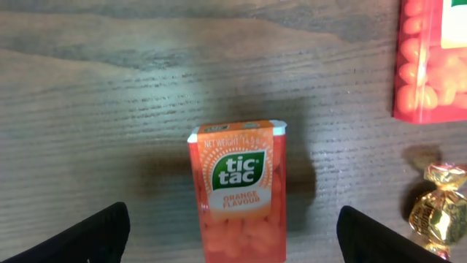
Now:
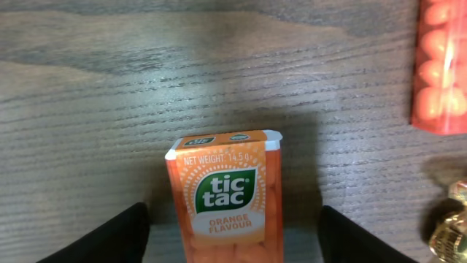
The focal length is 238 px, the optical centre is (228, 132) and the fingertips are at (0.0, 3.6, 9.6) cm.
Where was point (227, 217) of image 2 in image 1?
[239, 194]
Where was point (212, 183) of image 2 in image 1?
[227, 163]
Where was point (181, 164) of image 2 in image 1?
[201, 147]
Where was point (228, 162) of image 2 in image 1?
[242, 145]
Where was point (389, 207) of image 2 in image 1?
[375, 188]
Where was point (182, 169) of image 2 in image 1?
[202, 151]
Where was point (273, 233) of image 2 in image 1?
[277, 208]
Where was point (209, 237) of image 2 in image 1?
[223, 211]
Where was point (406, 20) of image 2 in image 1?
[389, 30]
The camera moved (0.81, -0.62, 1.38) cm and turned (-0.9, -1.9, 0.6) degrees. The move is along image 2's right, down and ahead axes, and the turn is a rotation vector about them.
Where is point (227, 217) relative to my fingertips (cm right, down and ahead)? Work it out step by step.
In image 1: (239, 194)
Lens distortion: small
Corrected for the turn = (239, 194) rotated by (0.9, 1.9, -0.6) degrees = (247, 190)
Shift in y = 190 - 217 = -27 px
Pixels from centre = 190 - 132 = 58 px
Depth = (focal length * move down - pixels from centre * move ahead) / shift = (238 * (-0.62) - 58 * 1.38) / (-27) = (-147.56 - 80.04) / (-27) = -227.6 / (-27) = 8.4 cm
Right of the camera = (x - centre x) * depth / focal length = (227 - 228) * 8.4 / 238 = 0.0 cm
Down from the camera = (y - centre y) * depth / focal length = (217 - 132) * 8.4 / 238 = 3.0 cm
From the fingertips = (right, down, depth) - fingertips = (0.0, 3.0, 8.4) - (0.0, 3.6, 9.6) = (0.0, -0.6, -1.2) cm
Between the fingers? maybe
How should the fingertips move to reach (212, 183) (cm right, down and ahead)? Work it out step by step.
In image 1: (227, 163)
Lens distortion: small
Corrected for the turn = (227, 163) rotated by (0.9, 1.9, -0.6) degrees = (235, 159)
Shift in y = 159 - 183 = -24 px
Pixels from centre = 159 - 132 = 27 px
Depth = (focal length * move down - pixels from centre * move ahead) / shift = (238 * (-0.62) - 27 * 1.38) / (-24) = (-147.56 - 37.26) / (-24) = -184.82 / (-24) = 7.7 cm
Right of the camera = (x - centre x) * depth / focal length = (212 - 228) * 7.7 / 238 = -0.5 cm
Down from the camera = (y - centre y) * depth / focal length = (183 - 132) * 7.7 / 238 = 1.6 cm
From the fingertips = (right, down, depth) - fingertips = (-0.5, 1.6, 7.7) - (0.0, 3.6, 9.6) = (-0.5, -2.0, -1.9) cm
Between the fingers? no
